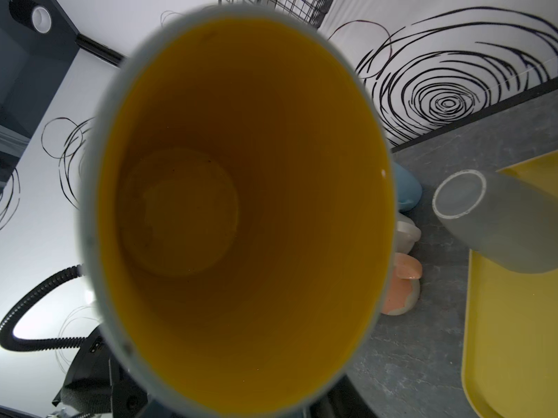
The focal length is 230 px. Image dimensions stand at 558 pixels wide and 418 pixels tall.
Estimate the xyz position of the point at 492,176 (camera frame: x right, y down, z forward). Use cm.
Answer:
(20.2, -2.9, 24.4)

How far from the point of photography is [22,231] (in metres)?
0.626

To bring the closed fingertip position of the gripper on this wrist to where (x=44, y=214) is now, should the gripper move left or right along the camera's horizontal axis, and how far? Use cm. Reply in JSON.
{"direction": "left", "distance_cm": 70.2}

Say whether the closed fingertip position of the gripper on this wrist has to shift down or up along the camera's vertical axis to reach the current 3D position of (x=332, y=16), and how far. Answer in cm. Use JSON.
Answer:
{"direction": "up", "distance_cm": 34.8}

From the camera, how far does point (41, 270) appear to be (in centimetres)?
63.4

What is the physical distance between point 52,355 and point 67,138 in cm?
61.9

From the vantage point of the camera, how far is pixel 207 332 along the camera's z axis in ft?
0.273

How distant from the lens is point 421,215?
1.431 feet

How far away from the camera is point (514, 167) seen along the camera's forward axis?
0.316 metres

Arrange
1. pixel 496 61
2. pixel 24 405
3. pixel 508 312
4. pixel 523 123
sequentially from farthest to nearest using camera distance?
pixel 24 405 > pixel 496 61 > pixel 523 123 > pixel 508 312

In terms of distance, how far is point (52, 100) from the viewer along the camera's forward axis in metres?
0.663

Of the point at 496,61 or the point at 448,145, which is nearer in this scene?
the point at 496,61

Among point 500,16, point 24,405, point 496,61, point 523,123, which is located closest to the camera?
point 500,16

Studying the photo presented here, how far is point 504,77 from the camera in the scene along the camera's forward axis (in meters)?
0.385

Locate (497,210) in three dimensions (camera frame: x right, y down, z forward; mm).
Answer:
(201, 1, 239)

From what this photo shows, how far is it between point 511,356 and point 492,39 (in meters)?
0.368

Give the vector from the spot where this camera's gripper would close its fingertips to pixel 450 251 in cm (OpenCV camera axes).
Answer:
(25.4, 0.7, 26.7)

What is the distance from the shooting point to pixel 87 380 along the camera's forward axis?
0.182 meters

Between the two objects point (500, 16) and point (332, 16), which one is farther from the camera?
point (332, 16)

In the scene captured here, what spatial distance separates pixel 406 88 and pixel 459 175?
0.914 feet

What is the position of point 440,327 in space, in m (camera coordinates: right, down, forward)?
(0.210, 0.145, 0.329)

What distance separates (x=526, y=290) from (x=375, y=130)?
31.1 centimetres

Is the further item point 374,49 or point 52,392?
point 52,392

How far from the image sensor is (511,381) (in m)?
0.248

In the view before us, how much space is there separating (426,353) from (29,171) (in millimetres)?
1043

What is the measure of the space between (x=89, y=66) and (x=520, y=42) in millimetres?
1015

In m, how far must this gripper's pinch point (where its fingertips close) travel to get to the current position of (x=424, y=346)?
0.341
